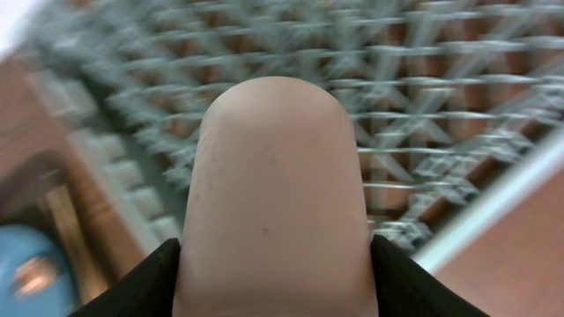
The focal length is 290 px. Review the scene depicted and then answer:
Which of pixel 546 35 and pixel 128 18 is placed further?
pixel 128 18

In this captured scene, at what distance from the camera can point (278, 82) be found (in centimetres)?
10.6

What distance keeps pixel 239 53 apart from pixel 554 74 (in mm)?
322

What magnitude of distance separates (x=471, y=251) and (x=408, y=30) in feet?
0.781

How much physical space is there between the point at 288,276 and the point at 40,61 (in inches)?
15.63

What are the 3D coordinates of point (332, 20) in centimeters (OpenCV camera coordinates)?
(6.2, -15.8, 33.0)

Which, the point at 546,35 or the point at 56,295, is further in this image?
the point at 56,295

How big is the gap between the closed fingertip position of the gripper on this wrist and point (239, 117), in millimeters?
50

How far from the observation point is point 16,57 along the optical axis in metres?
0.468

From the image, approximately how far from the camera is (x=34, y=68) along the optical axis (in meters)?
0.316

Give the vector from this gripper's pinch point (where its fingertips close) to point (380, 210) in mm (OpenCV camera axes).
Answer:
(106, 22, 204)

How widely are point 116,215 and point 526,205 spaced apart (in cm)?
47.4

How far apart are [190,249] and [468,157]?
0.288 meters

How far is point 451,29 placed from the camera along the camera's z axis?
29.1 cm

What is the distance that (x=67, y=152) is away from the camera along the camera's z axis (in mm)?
415

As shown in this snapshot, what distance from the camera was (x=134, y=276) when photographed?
7.0cm

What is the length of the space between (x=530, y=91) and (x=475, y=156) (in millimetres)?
77

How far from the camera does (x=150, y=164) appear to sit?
34.0 centimetres

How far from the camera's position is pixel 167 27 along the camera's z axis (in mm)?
383

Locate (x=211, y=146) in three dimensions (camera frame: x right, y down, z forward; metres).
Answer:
(-0.024, -0.004, 0.099)

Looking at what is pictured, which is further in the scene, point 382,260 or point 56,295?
point 56,295

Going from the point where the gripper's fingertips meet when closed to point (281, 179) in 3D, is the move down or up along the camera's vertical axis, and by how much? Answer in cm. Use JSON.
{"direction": "up", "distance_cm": 2.8}

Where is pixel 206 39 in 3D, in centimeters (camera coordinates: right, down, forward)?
(-9.4, -15.3, 36.8)

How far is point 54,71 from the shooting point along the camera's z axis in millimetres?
325

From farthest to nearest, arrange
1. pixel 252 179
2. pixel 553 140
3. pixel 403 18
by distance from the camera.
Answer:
pixel 403 18 > pixel 553 140 > pixel 252 179

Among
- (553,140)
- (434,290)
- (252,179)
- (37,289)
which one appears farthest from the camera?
(37,289)

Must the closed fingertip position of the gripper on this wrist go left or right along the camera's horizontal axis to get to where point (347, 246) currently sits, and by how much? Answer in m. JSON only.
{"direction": "right", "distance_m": 0.020}
